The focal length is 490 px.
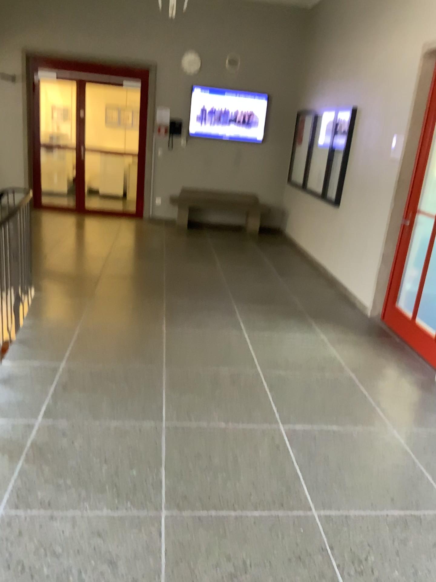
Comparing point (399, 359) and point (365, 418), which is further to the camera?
point (399, 359)

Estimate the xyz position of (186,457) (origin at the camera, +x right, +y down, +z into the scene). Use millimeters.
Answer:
(-156, 867, 2451)

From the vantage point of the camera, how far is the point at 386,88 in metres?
4.65

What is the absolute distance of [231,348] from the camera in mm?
3688

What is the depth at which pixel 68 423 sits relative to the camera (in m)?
2.62

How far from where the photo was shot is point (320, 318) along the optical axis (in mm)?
4441

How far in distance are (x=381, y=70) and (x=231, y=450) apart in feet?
13.1

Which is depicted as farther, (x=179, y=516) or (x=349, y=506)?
(x=349, y=506)

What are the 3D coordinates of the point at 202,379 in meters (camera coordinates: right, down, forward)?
(-0.10, 0.62, 3.19)

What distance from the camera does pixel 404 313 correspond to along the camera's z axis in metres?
4.32

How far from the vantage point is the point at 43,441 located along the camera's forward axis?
97.0 inches

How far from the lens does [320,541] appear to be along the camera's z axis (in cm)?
204

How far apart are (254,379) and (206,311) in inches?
46.6

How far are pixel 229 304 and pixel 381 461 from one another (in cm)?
224

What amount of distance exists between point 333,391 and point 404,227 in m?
1.99

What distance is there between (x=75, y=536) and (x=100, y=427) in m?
0.72

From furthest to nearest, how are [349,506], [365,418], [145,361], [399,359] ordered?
[399,359]
[145,361]
[365,418]
[349,506]

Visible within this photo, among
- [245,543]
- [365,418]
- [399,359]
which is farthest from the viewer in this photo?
[399,359]

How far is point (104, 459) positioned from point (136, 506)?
1.15 ft

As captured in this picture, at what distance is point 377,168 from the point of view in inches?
188

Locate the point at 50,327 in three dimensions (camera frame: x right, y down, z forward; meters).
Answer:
(-1.27, 0.33, 3.71)

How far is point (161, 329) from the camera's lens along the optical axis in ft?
12.7

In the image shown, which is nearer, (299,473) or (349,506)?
(349,506)
